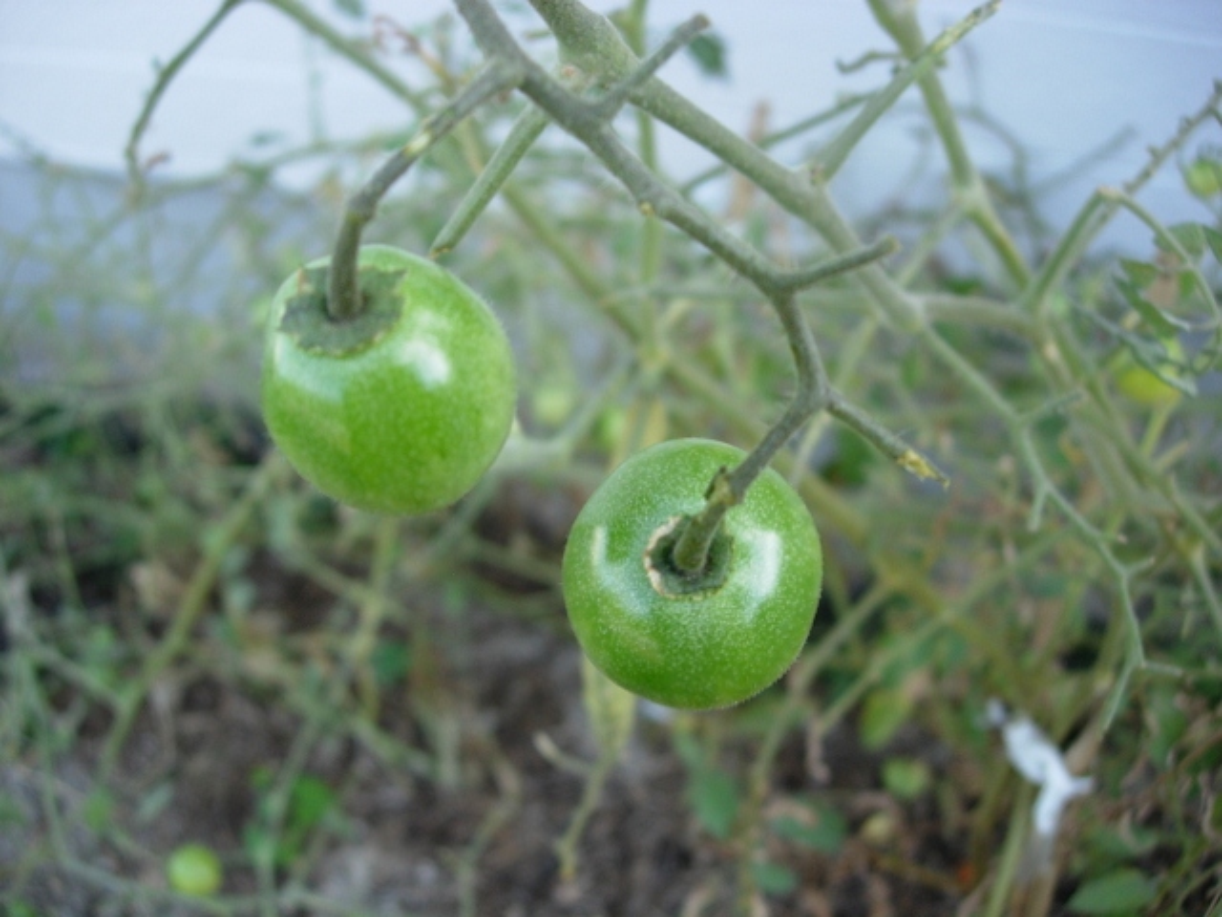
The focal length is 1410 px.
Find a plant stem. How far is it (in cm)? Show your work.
Position in the image: (390, 174)
Opposite edges: (327, 310), (495, 62)
Size in the image = sqrt((495 - 327)**2 + (310 - 62)**2) = 300 px
Real size ~ 3.2 cm
Distance = focal length * real size / size in the image = 1410 * 3.2 / 300 = 15.0 cm
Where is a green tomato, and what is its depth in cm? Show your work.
Position in the image: (707, 616)
Opposite edges: (596, 491), (785, 669)
Size in the image = sqrt((785 - 596)**2 + (669 - 491)**2) = 260 px
Real size ~ 3.3 cm
Distance = focal length * real size / size in the image = 1410 * 3.3 / 260 = 17.9 cm
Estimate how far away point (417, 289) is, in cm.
17.5
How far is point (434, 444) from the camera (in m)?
0.176
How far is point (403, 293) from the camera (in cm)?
17.4
